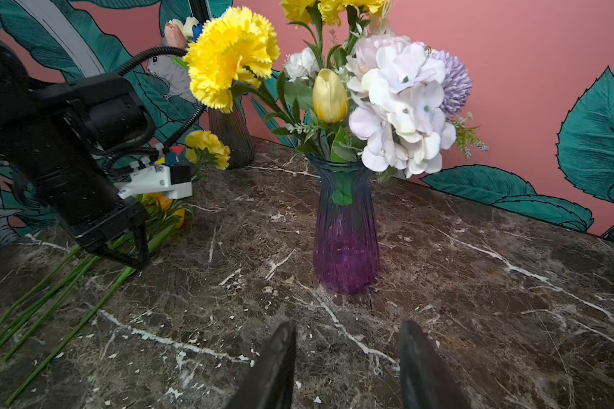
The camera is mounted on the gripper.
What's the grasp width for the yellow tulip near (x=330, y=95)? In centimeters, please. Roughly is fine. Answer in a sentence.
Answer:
The yellow tulip near (x=330, y=95) is approximately 3 centimeters in width.
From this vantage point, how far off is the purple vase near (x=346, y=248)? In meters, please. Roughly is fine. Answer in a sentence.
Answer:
Along the camera's viewing axis, the purple vase near (x=346, y=248) is 0.37 meters out.
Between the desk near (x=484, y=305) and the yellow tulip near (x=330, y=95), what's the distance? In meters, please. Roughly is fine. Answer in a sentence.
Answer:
A straight line from the desk near (x=484, y=305) to the yellow tulip near (x=330, y=95) would be 0.37 meters long.
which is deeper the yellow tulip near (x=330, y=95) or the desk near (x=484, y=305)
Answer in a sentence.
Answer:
In terms of distance to the camera, between the yellow tulip near (x=330, y=95) and the desk near (x=484, y=305) the larger belongs to the desk.
